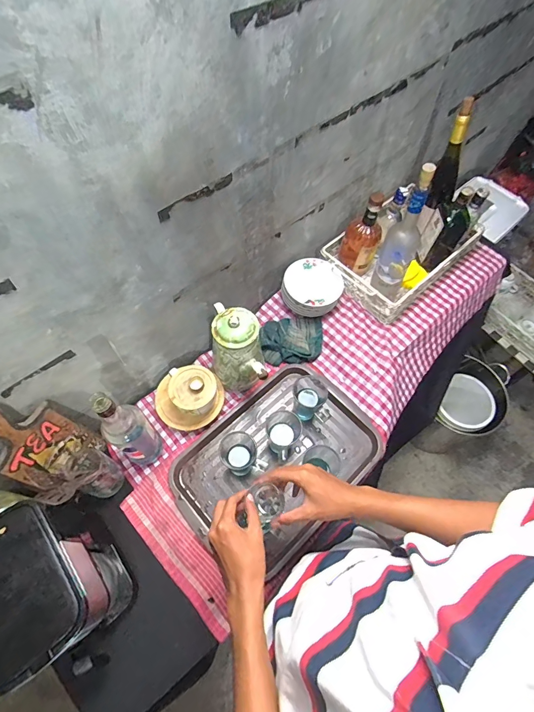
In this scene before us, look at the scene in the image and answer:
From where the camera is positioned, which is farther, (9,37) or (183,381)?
(183,381)

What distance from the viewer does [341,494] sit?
530 millimetres

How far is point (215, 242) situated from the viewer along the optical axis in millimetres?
696

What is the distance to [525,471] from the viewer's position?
5.146ft

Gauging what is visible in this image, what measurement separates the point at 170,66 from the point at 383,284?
64.4 cm

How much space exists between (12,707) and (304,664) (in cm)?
140.1

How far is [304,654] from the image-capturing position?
1.092ft

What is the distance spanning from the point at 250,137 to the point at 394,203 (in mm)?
484

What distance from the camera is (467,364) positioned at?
57.45 inches

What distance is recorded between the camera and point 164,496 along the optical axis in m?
0.757

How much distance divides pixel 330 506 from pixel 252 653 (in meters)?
0.198

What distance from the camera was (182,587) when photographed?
0.682 meters

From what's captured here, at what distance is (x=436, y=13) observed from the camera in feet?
2.179

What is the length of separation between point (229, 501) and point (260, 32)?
638 mm

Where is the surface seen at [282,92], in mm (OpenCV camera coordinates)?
(24, -412, 564)

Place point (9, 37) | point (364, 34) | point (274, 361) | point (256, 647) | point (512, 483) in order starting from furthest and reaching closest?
point (512, 483) > point (274, 361) > point (364, 34) > point (256, 647) > point (9, 37)

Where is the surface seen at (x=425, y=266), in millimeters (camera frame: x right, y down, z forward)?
(470, -264, 1070)

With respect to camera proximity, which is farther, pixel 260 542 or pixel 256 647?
pixel 260 542

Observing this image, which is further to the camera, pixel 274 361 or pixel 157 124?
pixel 274 361

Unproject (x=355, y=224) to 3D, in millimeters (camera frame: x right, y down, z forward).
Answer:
(231, -343, 946)

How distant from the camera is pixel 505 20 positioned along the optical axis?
838 mm

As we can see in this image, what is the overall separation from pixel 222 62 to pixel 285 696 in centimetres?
73.1

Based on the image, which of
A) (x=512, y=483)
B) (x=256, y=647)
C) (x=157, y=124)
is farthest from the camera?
(x=512, y=483)
